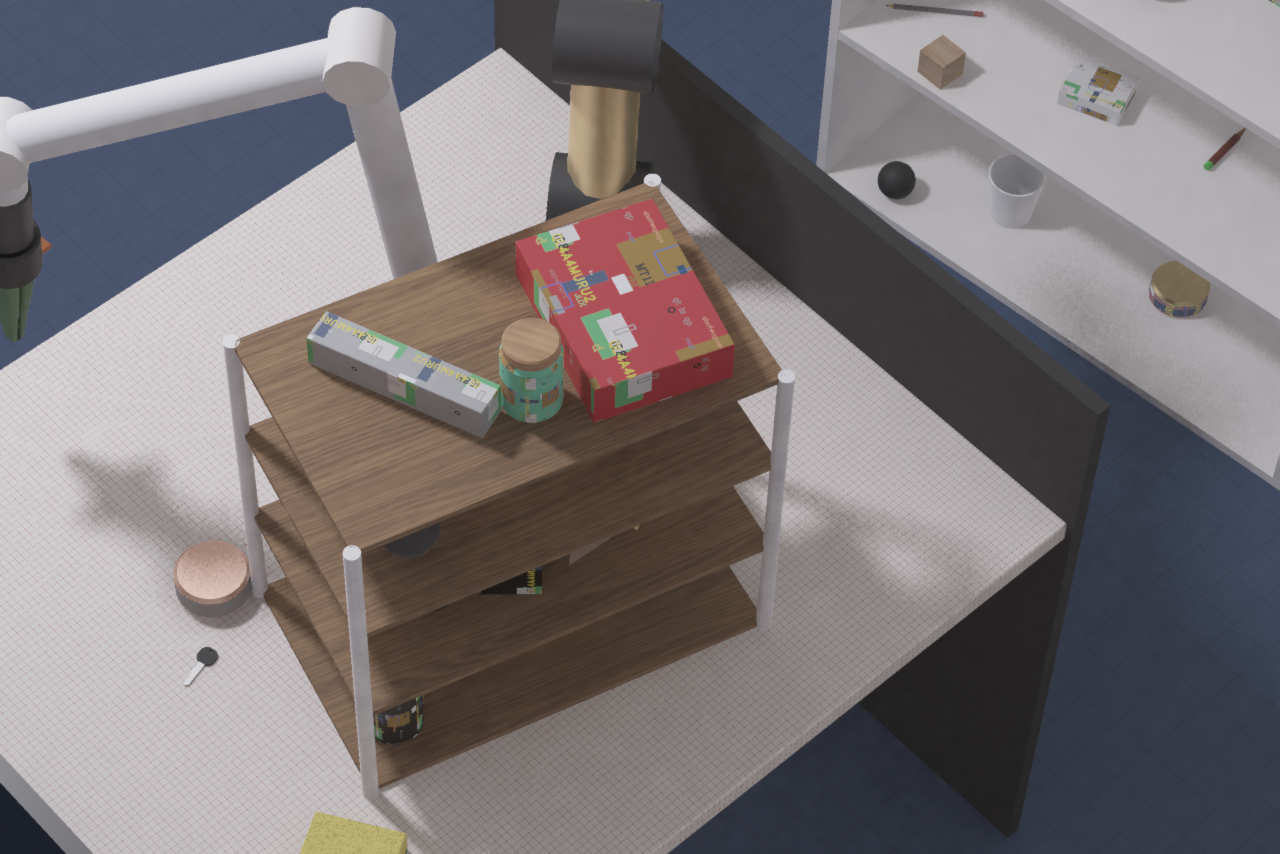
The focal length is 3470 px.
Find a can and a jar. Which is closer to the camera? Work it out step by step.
Can: at (212, 579), depth ≈ 383.5 cm
Jar: at (531, 370), depth ≈ 338.2 cm
Compare the depths: 338.2 < 383.5
Closer: jar
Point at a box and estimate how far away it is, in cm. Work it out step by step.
Position in the image: (404, 374)
Edges: (310, 334), (497, 414)
Span in the image = √((497 - 310)² + (414 - 334)²) = 203 px
True span ≈ 20.7 cm
Depth = focal length × true span / span in the image = 3470 × 20.7 / 203 = 353.8 cm
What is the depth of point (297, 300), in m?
4.118
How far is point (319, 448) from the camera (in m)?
3.428
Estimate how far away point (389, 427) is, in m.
3.446
